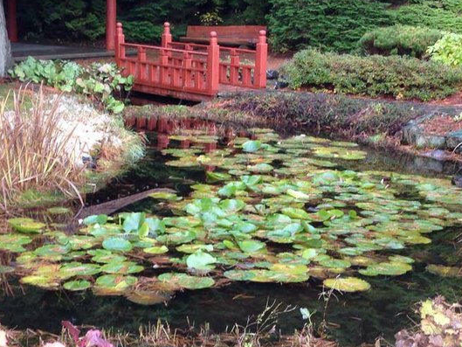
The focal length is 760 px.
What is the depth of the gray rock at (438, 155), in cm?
901.6
